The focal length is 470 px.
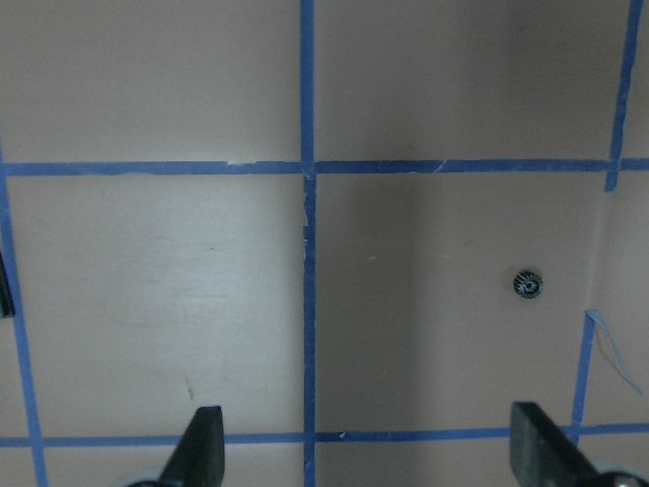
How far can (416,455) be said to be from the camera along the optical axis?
16.90 inches

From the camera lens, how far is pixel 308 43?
1.142 ft

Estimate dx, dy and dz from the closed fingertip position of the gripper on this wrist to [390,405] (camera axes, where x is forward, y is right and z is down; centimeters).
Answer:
(25.7, 4.4, 8.4)

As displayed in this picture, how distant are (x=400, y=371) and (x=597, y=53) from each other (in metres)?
0.297

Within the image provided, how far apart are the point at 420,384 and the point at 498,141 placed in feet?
0.704

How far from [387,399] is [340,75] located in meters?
0.274

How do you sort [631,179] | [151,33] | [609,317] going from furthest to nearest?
[609,317] → [631,179] → [151,33]

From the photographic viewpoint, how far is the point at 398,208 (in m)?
0.378

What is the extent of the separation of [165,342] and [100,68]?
22.1 cm

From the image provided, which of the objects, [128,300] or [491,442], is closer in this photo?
[128,300]

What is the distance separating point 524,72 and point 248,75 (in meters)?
0.209

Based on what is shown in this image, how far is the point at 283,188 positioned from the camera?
0.371 m

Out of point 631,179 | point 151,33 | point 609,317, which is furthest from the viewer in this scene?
point 609,317

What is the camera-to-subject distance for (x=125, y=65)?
1.142 feet

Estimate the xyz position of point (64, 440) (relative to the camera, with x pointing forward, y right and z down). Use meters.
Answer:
(0.417, -0.234, 0.174)

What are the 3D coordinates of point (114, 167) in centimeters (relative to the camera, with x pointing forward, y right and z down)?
(36.4, -16.5, -6.0)

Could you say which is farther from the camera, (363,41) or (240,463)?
(240,463)

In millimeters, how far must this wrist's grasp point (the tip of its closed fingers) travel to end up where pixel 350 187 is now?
237

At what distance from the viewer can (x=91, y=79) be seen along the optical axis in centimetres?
35.0

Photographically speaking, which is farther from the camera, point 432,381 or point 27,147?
point 432,381

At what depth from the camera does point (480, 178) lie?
374 millimetres

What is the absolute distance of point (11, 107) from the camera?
1.156 ft

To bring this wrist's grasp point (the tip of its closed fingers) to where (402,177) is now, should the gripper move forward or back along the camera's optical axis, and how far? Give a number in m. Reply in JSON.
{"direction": "forward", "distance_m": 0.212}

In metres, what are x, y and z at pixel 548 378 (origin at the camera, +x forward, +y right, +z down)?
(0.415, 0.195, 0.118)

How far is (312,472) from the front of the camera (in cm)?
43.0

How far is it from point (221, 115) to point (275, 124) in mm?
41

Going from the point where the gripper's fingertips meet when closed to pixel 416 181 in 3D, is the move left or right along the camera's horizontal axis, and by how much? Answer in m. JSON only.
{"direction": "right", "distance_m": 0.058}
